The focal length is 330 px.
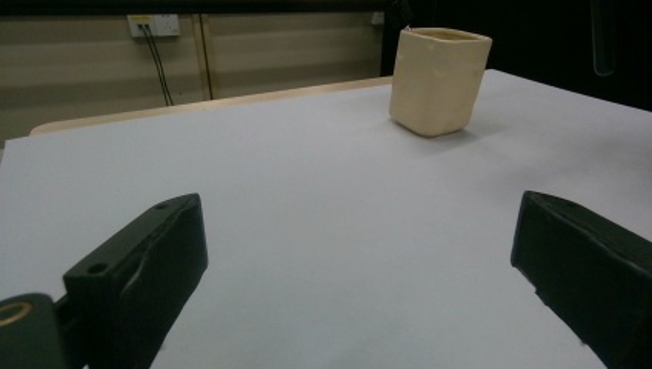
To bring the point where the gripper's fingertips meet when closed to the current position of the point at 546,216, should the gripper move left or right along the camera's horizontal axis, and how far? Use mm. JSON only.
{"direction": "right", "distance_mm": 47}

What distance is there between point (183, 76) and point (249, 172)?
4.184 feet

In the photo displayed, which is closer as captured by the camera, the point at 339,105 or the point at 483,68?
the point at 483,68

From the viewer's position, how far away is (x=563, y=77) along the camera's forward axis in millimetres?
940

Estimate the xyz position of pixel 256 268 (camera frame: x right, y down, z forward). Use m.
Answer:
(-0.046, 0.054, 0.215)

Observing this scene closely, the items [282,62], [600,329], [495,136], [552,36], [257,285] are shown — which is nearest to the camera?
[600,329]

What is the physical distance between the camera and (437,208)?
0.918 feet

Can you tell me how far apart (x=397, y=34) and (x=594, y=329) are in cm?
151.0

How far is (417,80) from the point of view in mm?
369

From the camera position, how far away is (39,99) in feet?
3.803

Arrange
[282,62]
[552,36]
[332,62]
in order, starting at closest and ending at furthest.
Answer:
1. [552,36]
2. [282,62]
3. [332,62]

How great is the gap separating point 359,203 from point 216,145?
173 mm

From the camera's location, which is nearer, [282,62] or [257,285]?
[257,285]

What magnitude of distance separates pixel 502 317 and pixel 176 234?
0.626 ft

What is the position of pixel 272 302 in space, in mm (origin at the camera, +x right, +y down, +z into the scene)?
(-31, 68, 194)

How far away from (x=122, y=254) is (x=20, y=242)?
0.780 ft

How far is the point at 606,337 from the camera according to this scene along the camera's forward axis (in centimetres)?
7.0

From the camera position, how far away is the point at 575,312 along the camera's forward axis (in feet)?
0.253

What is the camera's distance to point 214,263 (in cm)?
21.7

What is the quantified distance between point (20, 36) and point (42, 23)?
74mm

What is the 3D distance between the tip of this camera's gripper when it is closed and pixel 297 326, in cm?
10.1

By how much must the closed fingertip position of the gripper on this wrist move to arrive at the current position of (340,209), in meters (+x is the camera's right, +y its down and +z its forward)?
(0.002, 0.013, 0.158)

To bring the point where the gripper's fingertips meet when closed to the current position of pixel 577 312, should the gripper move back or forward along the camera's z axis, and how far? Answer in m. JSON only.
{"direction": "back", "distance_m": 0.037}

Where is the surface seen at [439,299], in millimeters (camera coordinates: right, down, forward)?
(68, 69, 202)

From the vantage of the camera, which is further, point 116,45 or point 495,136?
point 116,45

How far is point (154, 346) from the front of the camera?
2.61 inches

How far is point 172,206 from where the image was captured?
0.079 m
